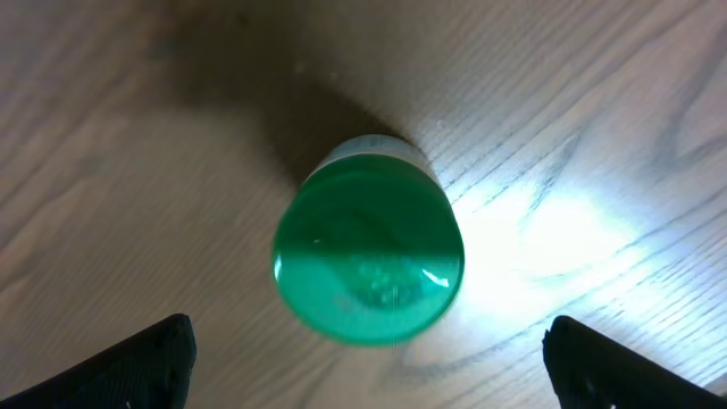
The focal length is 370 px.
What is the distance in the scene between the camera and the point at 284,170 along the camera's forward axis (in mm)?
201

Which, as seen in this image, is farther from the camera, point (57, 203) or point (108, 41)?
point (57, 203)

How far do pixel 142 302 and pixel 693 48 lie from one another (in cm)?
33.1

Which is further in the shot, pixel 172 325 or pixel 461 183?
pixel 461 183

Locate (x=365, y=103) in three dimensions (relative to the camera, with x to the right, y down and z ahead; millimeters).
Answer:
(0, -51, 188)

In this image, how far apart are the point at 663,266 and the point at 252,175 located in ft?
0.775

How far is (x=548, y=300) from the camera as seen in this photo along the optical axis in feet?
0.710

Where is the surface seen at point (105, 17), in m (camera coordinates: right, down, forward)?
(-0.130, -0.094, 0.182)

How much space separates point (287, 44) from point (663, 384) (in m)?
0.185

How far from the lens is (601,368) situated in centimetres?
7.1

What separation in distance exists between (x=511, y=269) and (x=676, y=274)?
93mm

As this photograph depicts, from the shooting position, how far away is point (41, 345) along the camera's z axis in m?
0.247

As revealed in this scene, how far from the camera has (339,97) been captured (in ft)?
0.616

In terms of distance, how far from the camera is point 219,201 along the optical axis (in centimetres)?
20.8

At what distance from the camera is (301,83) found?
18.7cm

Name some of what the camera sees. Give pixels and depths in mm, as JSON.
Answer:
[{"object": "green cap", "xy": [369, 267], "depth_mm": 121}]

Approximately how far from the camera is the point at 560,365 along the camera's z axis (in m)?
0.087

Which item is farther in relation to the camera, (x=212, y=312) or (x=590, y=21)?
(x=212, y=312)
